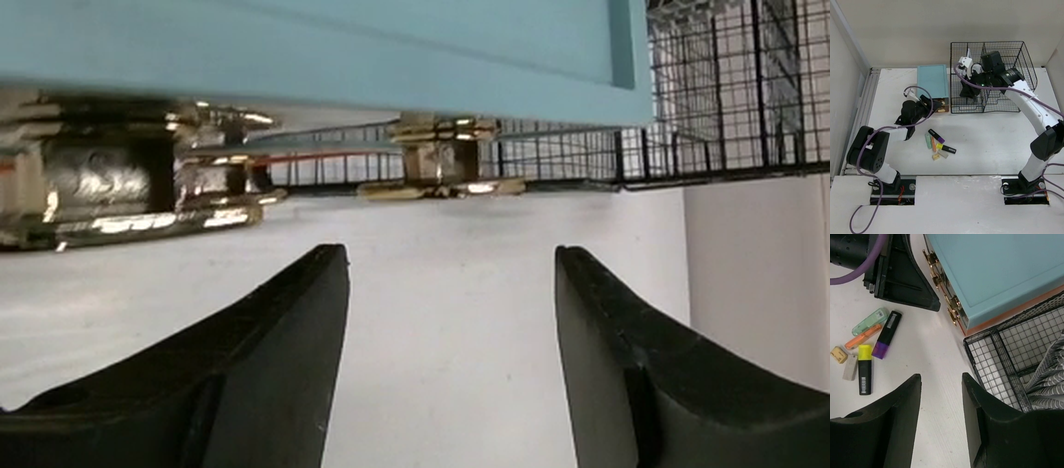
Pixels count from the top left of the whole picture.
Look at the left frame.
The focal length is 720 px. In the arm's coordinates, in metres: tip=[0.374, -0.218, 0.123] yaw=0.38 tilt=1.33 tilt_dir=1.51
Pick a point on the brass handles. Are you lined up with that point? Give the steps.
Brass handles: at (109, 171)
Where the gripper would land, going straight down: (106, 275)
Error right in the picture ≈ -0.079 m
Error up in the picture ≈ 0.006 m
Picture right, in the arm's axes = (cos(yaw), sin(yaw)) = (cos(0.38), sin(0.38)) = (0.929, 0.371)
Picture up, in the arm's axes = (-sin(yaw), cos(yaw)) = (-0.371, 0.929)
Move = error right × picture right + error up × picture up = -0.079 × (0.929, 0.371) + 0.006 × (-0.371, 0.929) = (-0.076, -0.024) m
New position = tip + move = (0.374, -0.218) + (-0.076, -0.024) = (0.298, -0.242) m
Length of the move = √((-0.076)² + (-0.024)²) = 0.080 m
Lined up (within 0.02 m)? 0.080 ≥ 0.02, so no
